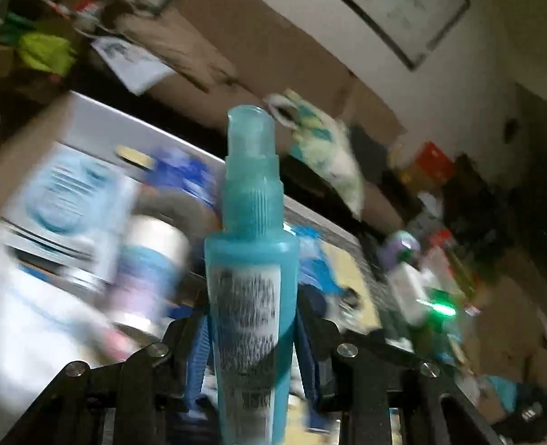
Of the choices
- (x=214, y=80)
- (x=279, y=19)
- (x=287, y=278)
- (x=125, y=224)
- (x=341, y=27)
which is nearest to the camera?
(x=287, y=278)

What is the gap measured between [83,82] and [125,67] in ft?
0.716

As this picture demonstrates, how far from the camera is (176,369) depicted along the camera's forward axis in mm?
72

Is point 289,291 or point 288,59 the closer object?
point 289,291

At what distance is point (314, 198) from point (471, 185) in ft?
6.383

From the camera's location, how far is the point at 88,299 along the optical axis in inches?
7.75

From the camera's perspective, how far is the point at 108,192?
30.4 centimetres

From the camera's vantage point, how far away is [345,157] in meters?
1.178

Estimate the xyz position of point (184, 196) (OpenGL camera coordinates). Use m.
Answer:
(-0.096, 0.029, -0.293)

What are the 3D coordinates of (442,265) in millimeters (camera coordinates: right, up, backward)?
(511, -126, -723)

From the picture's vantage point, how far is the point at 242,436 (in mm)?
102

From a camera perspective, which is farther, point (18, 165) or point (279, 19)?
point (279, 19)

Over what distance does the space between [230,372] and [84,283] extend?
0.187m

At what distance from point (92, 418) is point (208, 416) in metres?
0.166

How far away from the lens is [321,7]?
1.377m

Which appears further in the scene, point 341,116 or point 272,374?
point 341,116

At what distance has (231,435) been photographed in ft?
0.338

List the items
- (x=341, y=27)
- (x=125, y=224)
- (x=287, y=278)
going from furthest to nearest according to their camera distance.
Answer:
1. (x=341, y=27)
2. (x=125, y=224)
3. (x=287, y=278)

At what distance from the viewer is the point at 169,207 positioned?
0.960 feet

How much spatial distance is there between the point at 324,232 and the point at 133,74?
836 millimetres

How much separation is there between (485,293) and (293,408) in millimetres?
791

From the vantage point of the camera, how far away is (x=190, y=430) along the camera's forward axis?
0.163 metres

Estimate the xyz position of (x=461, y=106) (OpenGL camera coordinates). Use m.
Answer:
(1.730, 1.041, -1.965)
